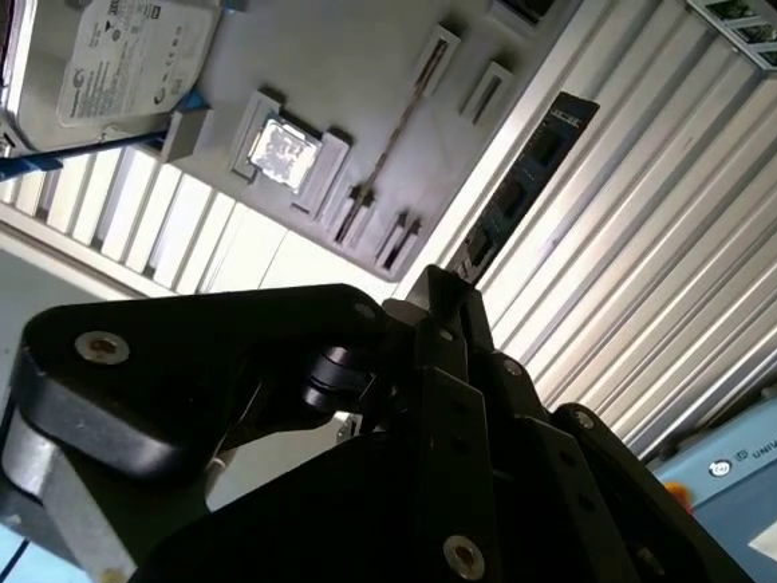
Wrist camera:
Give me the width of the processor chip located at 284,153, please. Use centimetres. 3.7
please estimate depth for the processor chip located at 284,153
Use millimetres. 328
